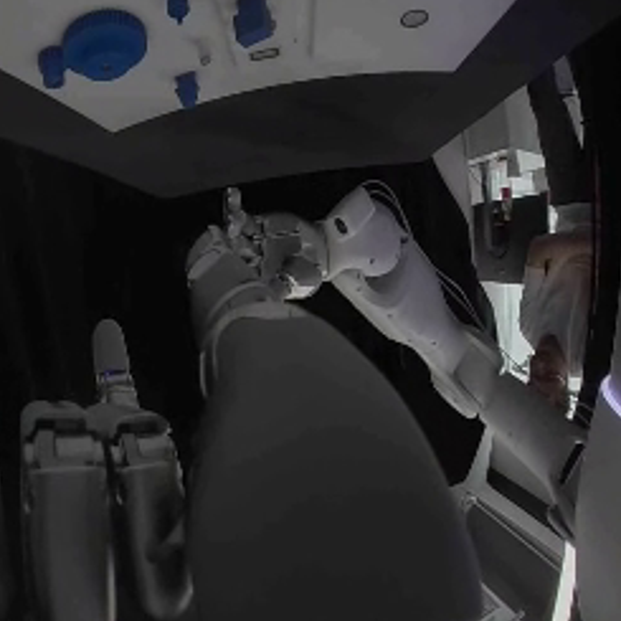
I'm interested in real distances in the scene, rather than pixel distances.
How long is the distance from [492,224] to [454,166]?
0.318m

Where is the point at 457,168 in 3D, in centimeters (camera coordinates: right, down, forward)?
(72.5, -54.1, 159.0)

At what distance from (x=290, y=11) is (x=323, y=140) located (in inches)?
13.27

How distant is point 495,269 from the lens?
1681mm

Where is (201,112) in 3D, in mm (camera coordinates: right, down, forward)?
(-118, -195, 376)

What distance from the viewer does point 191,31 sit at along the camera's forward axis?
22.4cm

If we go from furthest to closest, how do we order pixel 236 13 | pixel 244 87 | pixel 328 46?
pixel 244 87
pixel 328 46
pixel 236 13

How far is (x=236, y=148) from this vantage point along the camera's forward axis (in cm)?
53.0

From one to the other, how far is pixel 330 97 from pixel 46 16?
319mm

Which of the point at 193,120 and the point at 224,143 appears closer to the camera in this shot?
the point at 193,120

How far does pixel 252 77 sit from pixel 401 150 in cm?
41.6

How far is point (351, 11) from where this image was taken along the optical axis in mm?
231

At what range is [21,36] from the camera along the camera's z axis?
0.147 m

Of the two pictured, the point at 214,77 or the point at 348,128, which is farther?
the point at 348,128

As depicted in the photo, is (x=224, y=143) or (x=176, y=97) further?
(x=224, y=143)

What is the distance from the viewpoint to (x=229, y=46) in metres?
0.251

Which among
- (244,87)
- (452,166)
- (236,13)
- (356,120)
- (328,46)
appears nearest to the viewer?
(236,13)

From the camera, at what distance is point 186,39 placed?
23.2 centimetres

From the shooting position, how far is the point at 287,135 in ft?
1.684

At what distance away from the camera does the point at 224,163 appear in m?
0.596

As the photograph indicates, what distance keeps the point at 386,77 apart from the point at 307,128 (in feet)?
0.529

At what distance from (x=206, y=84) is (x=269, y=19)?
0.453 feet

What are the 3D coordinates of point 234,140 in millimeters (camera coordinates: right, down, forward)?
(-104, -208, 491)
